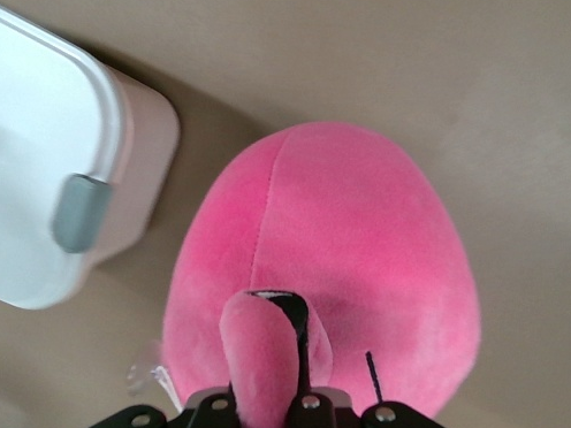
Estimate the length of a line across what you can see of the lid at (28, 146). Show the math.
Actual span ≈ 24.3 cm
Opposite edges: (28, 22), (28, 306)
Apparent span = 306 − 22 = 284 px
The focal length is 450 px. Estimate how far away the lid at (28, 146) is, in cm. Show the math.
Depth = focal length × actual span / apparent span = 450 × 24.3 / 284 = 38.5 cm
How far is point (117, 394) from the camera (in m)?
0.570
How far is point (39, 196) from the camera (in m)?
0.367
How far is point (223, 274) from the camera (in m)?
0.176
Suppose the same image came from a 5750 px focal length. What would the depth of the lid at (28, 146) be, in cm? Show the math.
Depth = focal length × actual span / apparent span = 5750 × 24.3 / 284 = 492.0 cm
